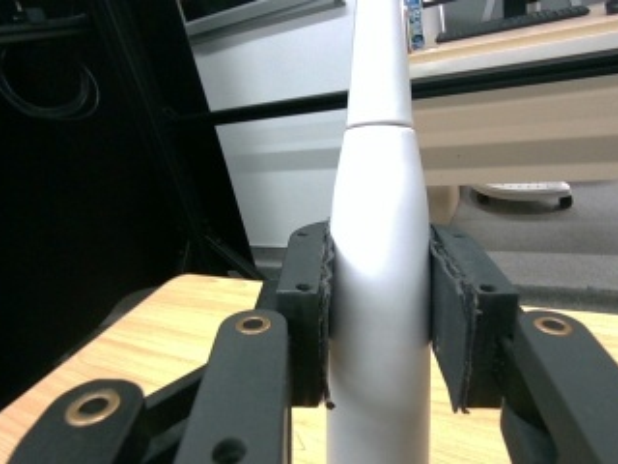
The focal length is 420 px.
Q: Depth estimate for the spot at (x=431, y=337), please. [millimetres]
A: 96 millimeters
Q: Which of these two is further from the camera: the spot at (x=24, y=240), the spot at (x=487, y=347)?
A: the spot at (x=24, y=240)
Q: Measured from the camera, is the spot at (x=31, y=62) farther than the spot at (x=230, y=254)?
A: no
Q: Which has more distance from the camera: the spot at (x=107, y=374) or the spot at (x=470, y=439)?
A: the spot at (x=107, y=374)
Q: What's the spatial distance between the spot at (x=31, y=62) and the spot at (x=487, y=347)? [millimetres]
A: 1414 millimeters
